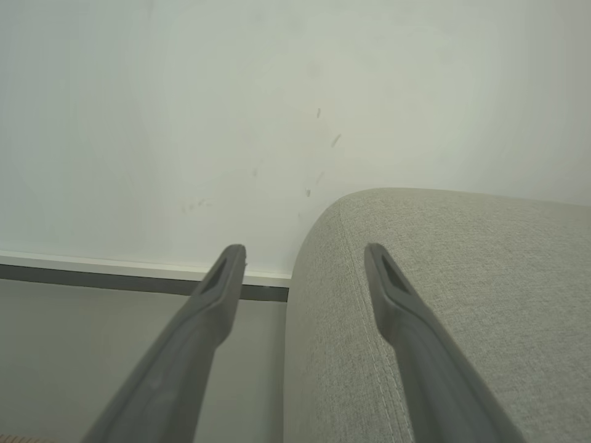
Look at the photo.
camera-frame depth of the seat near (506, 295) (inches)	6.8
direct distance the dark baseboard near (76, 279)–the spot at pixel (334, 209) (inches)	20.9
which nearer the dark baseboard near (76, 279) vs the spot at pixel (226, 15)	spot at pixel (226, 15)
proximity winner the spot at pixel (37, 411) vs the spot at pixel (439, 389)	spot at pixel (439, 389)
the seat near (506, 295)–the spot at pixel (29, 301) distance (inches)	27.9
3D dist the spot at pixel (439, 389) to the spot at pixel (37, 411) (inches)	21.3
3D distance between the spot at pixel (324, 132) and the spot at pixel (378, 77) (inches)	4.1
